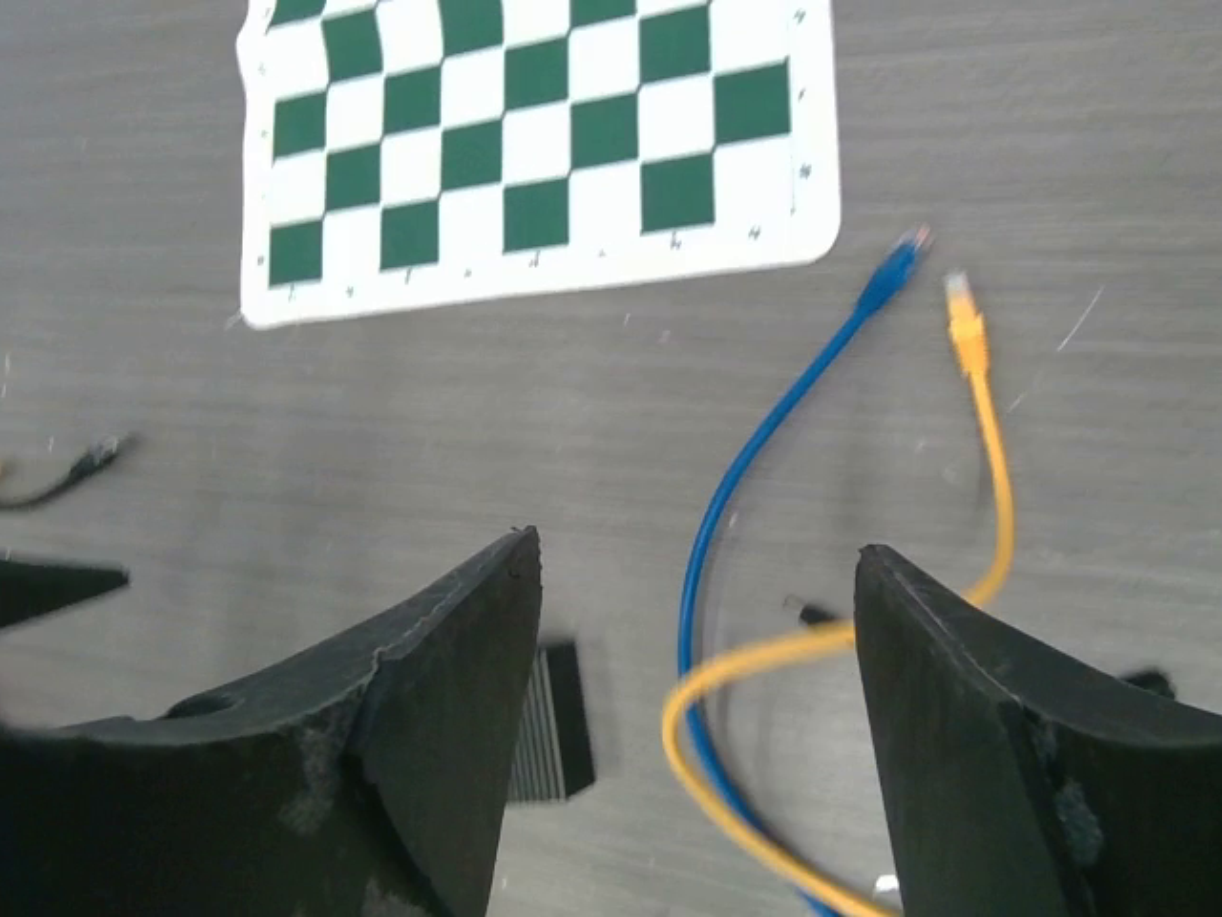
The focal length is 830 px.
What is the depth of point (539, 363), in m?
0.402
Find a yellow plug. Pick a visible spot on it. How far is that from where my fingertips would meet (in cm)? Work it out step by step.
Where the fingertips would meet: pixel (688, 555), depth ≈ 14.9 cm
Yellow plug: pixel (967, 329), depth ≈ 33.3 cm
Forward = object depth - fingertip depth = 33.3 - 14.9 = 18.4 cm
Right of the fingertips ≈ 10.9 cm
Down from the fingertips ≈ -7.0 cm
Straight-line distance = sqrt(forward^2 + right^2 + down^2) = sqrt(18.4^2 + 10.9^2 + (-7.0)^2) = 22.5 cm
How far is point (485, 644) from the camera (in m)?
0.112
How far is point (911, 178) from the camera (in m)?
0.355
